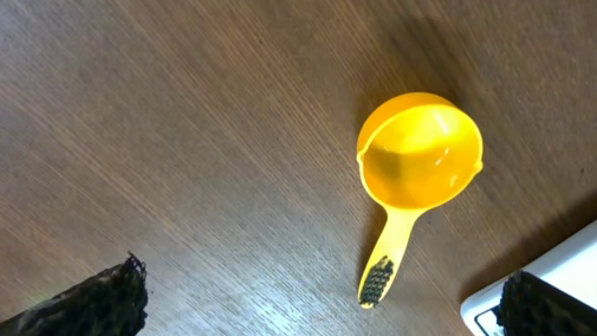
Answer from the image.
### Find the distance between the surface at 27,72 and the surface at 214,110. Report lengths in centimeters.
9.1 cm

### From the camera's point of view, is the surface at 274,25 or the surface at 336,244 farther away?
the surface at 336,244

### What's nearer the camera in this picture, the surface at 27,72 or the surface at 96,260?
the surface at 27,72

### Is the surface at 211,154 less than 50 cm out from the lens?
yes

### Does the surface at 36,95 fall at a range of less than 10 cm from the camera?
no

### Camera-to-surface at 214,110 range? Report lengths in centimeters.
21.1 cm

